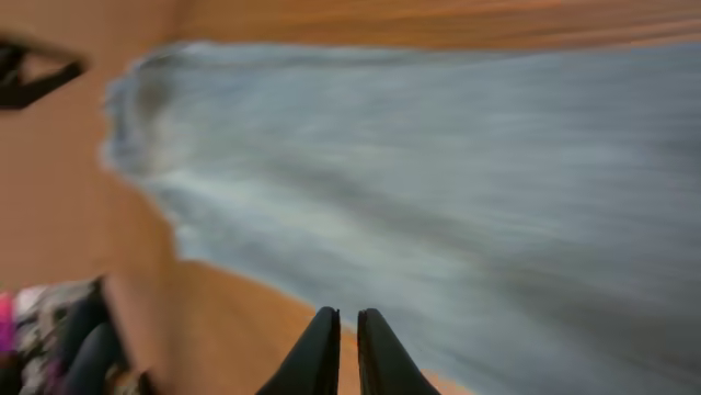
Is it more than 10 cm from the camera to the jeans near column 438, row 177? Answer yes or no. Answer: Yes
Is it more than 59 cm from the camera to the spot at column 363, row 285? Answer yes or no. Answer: No
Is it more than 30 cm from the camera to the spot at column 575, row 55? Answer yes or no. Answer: No
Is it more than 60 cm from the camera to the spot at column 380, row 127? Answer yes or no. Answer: No
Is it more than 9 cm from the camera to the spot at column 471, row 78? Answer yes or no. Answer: Yes
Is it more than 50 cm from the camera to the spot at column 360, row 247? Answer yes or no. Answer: No
